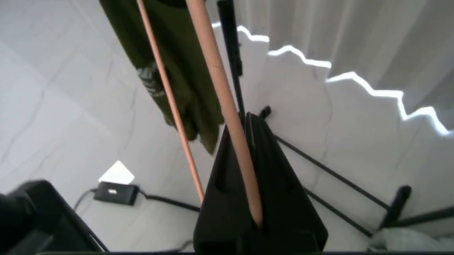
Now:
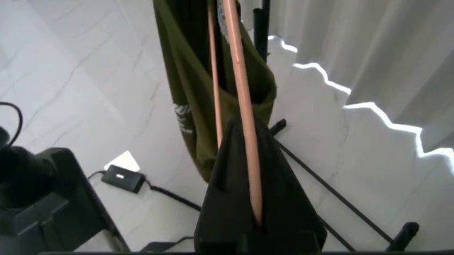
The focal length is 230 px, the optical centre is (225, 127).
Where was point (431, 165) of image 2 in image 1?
[416, 126]
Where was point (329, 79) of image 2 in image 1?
[307, 58]
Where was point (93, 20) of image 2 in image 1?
[56, 33]
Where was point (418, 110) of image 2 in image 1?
[396, 75]
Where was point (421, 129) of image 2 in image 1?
[401, 92]
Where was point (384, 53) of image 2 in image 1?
[355, 25]
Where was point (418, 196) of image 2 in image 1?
[406, 159]
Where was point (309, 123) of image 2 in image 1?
[293, 105]
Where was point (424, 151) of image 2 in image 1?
[407, 113]
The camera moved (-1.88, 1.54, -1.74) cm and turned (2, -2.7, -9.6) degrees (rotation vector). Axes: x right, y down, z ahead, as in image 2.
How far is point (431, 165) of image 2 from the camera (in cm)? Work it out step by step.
In image 1: (416, 126)
Lens distortion: too large to triangulate
Depth ~ 108.5 cm
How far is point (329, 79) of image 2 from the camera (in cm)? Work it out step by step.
In image 1: (307, 58)
Lens distortion: small
With the camera's turn undone = (307, 58) rotated by (-2, 2.7, 9.6) degrees = (328, 81)
Disparity in y = 81 - 79 = 2 px, too small to triangulate
Depth ~ 140.5 cm
